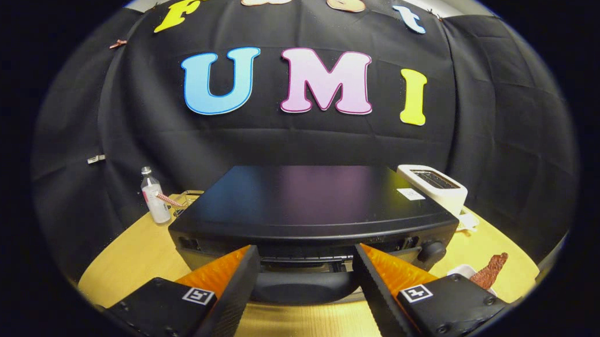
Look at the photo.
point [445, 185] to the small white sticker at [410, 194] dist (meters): 0.200
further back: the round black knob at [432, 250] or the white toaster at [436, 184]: white toaster
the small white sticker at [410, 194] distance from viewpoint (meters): 0.237
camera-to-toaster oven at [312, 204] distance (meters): 0.217
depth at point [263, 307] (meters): 0.222
